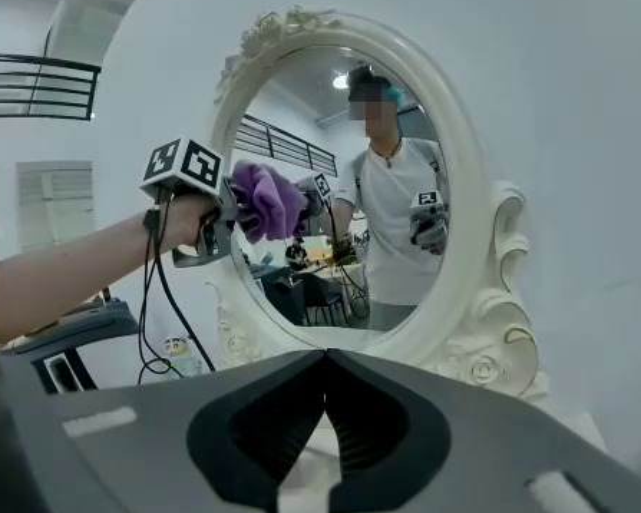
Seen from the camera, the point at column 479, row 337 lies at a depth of 0.248 metres.
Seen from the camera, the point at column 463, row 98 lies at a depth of 0.204 metres.
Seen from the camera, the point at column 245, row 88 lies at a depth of 0.367 metres.
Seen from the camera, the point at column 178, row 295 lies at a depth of 0.588 metres.
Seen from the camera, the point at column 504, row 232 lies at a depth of 0.213 metres.
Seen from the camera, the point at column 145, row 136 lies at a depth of 0.553 metres.
